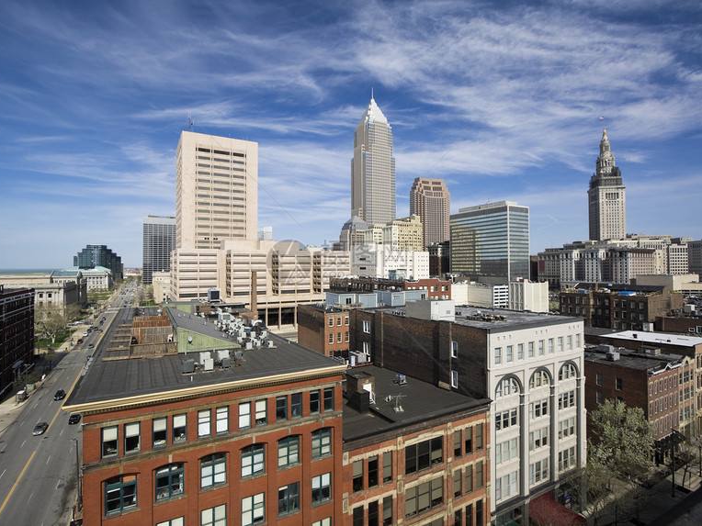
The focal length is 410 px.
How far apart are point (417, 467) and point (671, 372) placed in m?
44.4

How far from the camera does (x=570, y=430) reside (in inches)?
1843

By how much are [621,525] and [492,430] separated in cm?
1921

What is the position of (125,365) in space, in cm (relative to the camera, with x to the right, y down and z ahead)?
(-1728, 795, 3060)

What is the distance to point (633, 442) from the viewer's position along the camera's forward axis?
4699 centimetres

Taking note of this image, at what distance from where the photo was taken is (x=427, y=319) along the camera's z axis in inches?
1833

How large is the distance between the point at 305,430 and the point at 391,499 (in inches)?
416

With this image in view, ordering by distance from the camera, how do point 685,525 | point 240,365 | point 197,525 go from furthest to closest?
point 240,365
point 197,525
point 685,525

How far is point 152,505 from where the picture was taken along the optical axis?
24090 millimetres

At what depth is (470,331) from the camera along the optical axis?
40607mm

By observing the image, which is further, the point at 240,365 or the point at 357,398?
the point at 357,398

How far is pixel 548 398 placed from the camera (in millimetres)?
44509

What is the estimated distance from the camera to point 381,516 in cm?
3305

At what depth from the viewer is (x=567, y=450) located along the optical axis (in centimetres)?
4657

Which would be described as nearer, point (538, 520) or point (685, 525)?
point (685, 525)

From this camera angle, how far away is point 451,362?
4277 cm

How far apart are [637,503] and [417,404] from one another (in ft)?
89.3

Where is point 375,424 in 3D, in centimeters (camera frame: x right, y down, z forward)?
(200, 1363, 3421)

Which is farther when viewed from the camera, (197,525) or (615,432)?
(615,432)

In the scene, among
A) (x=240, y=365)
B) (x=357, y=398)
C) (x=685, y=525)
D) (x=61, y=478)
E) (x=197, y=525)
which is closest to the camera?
(x=685, y=525)

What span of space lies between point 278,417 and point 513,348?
79.9 feet

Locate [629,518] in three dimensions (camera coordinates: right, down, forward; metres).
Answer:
(29.99, 27.65, 44.98)

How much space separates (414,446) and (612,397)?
37.1 meters
